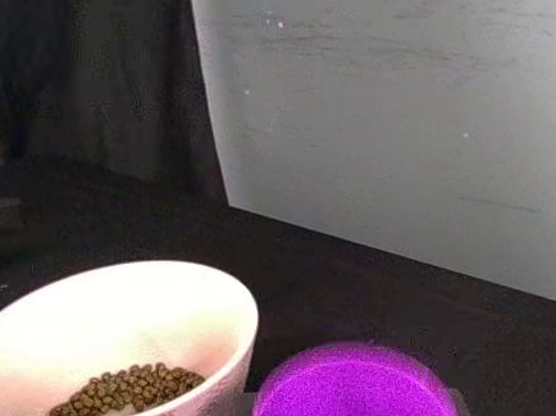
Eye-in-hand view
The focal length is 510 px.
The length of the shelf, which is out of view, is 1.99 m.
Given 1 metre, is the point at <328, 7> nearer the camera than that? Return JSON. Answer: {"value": true}
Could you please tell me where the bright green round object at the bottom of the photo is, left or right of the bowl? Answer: It's purple, not green, and right of the bowl.
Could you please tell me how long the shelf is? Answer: The shelf is 1.99 m long.
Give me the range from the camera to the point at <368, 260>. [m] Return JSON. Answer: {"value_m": 0.445}
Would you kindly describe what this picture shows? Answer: A pale bowl holding small brown pieces sits beside a bright purple round object on a dark surface, with a grey panel and dark fabric behind them.
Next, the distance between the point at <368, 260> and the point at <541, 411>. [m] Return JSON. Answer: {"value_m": 0.195}
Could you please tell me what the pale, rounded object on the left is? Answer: A bowl.
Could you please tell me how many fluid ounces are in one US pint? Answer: There are 16 US fluid ounces in one US pint.
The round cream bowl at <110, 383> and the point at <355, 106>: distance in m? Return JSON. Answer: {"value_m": 0.600}
